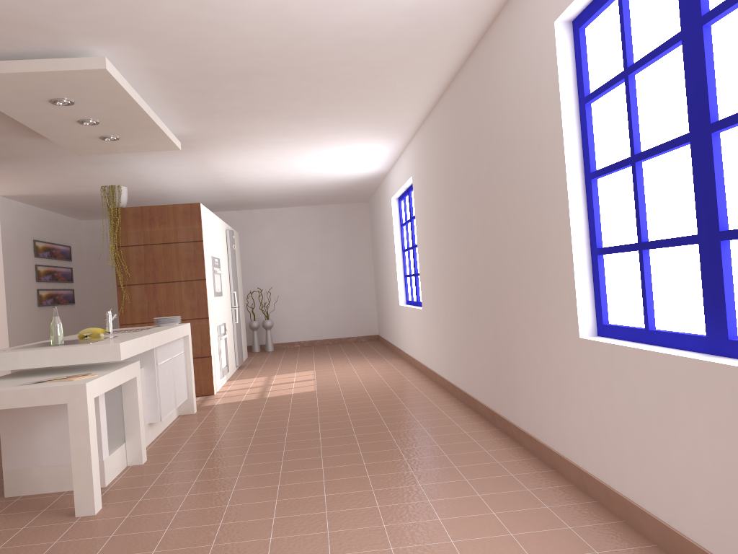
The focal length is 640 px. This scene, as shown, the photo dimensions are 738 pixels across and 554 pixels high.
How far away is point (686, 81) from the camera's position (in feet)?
6.89

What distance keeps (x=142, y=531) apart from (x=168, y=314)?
13.0 ft

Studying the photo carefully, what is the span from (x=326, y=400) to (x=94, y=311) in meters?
6.88

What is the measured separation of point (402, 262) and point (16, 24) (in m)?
5.83

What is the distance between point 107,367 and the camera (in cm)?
384

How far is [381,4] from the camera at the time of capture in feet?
11.1

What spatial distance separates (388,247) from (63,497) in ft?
20.8

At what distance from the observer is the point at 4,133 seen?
5282mm

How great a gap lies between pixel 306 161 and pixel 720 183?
581 cm

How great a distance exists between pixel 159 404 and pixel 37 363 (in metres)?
1.17

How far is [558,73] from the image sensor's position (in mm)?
2892

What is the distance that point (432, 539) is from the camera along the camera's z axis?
252cm

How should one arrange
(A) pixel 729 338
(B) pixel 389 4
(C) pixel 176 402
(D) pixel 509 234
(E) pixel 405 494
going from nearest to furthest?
(A) pixel 729 338
(E) pixel 405 494
(B) pixel 389 4
(D) pixel 509 234
(C) pixel 176 402

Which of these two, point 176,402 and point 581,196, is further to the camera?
point 176,402

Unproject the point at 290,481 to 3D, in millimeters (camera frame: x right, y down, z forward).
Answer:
(-420, 1096, 3430)

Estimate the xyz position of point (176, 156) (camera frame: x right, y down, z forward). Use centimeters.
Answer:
(-200, -125, 666)

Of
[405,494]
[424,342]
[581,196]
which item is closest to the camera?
[581,196]

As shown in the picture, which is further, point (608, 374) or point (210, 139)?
point (210, 139)

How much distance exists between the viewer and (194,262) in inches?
261

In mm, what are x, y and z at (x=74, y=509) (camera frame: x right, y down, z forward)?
(-1491, 1177, 3236)

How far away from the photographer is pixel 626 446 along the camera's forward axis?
2514 mm

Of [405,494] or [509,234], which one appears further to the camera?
[509,234]

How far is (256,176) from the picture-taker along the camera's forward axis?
26.7 feet
